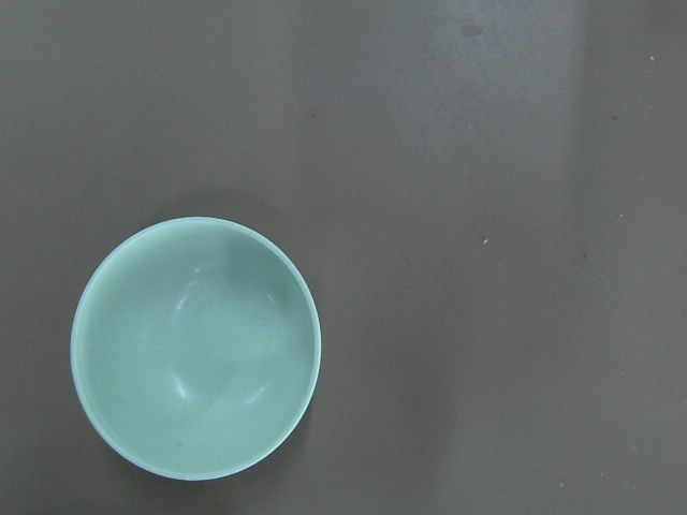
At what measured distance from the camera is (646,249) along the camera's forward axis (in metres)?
0.294

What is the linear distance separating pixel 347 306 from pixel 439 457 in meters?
0.105

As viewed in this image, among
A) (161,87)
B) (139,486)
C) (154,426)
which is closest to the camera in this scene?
(154,426)

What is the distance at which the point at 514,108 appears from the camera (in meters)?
0.308

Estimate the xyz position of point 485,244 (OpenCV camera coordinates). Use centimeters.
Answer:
(8.6, -0.7, 30.3)

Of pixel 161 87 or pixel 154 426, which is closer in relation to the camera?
pixel 154 426

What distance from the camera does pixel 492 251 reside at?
0.302 metres

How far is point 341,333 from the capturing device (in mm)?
307

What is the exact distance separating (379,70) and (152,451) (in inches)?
10.33

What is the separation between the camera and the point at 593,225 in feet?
0.977

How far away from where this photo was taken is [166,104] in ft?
1.084

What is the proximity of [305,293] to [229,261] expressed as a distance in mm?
64

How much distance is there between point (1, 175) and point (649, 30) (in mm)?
431

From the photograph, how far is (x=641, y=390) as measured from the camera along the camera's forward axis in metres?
0.287

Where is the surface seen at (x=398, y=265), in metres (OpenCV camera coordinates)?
(0.033, 0.006, 0.307)

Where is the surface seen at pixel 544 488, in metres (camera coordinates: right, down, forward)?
(0.116, 0.136, 0.288)

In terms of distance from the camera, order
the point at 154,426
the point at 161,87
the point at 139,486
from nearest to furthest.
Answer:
the point at 154,426
the point at 139,486
the point at 161,87

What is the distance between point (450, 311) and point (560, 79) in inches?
6.26

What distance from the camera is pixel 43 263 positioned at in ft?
1.080

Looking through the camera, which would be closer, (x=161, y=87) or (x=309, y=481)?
(x=309, y=481)

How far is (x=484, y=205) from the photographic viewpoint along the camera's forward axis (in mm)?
305

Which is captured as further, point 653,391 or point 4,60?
point 4,60

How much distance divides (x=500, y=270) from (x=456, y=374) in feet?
0.224
